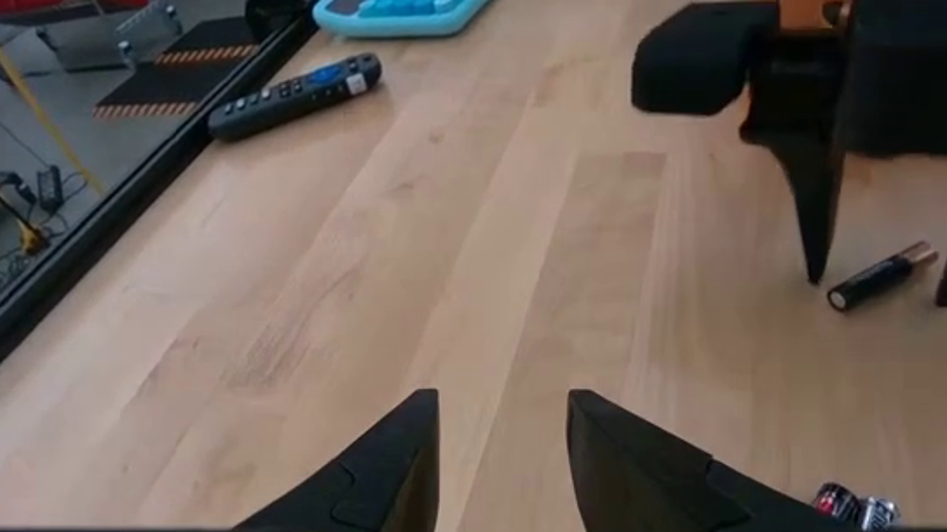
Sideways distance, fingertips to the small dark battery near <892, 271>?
16.1 cm to the right
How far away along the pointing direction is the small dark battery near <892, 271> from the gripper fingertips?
Approx. 11.9 cm
